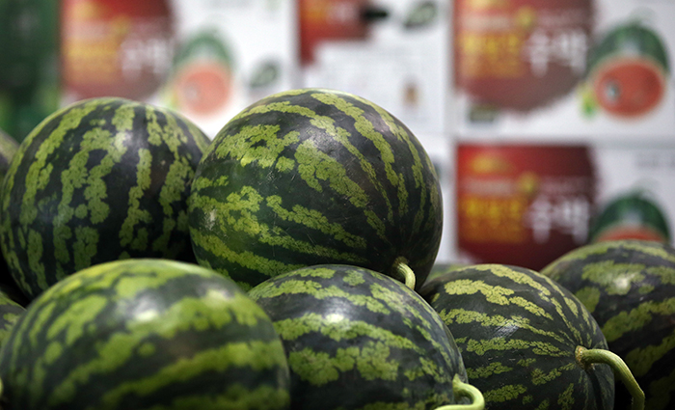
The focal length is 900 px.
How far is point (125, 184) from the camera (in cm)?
96.4
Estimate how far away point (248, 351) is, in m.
0.695
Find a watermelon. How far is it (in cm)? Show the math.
Location: (315, 191)
Endpoints: (192, 189), (439, 191)
Size in the image = √((439 − 192)² + (191 − 189)²) = 247 px
Actual size ≈ 25.0 cm
Distance from the camera = focal length × actual size / size in the image = 900 × 25.0 / 247 = 91.1 cm
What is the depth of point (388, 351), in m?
0.770
